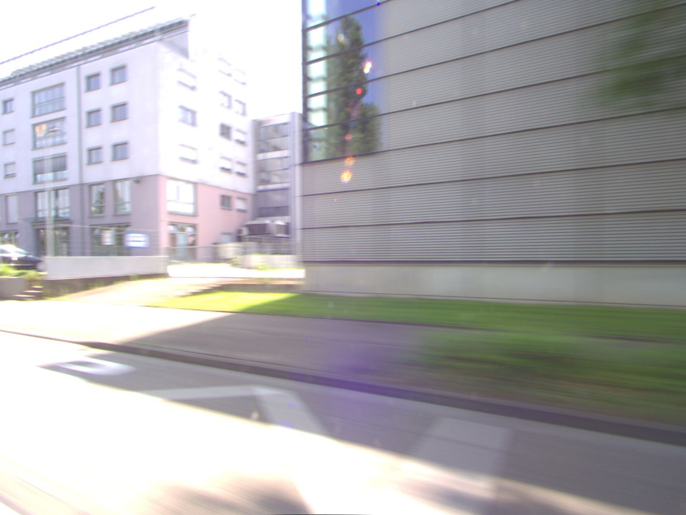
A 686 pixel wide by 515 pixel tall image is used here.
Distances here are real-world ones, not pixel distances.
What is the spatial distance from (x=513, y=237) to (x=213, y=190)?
99.0ft

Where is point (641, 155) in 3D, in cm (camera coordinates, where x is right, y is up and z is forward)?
(692, 229, 1032)

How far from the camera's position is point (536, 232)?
37.1 ft

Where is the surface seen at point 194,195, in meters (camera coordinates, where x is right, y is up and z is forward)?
(-12.67, 5.09, 35.04)

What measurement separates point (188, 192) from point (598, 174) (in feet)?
99.2

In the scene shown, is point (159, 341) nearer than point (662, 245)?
Yes

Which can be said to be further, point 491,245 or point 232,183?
point 232,183

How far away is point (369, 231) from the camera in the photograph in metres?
13.5

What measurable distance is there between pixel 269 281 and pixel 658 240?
12.5 meters

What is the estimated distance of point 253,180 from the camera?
42.2 metres

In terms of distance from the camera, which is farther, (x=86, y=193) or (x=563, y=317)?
(x=86, y=193)

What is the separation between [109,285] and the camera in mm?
18101

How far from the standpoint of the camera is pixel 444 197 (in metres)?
12.4

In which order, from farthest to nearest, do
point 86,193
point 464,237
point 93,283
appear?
point 86,193, point 93,283, point 464,237

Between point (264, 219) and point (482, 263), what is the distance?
103 ft

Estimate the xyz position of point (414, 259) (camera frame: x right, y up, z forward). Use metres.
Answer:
(2.13, -0.07, 12.84)

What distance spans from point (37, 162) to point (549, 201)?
4287 centimetres

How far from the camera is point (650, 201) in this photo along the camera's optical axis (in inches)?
403

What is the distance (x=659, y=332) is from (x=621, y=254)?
351cm

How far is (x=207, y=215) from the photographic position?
35934mm

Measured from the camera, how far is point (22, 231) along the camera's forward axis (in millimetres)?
37890

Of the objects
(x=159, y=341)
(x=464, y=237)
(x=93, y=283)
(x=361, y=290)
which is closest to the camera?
(x=159, y=341)

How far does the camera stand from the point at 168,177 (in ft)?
104
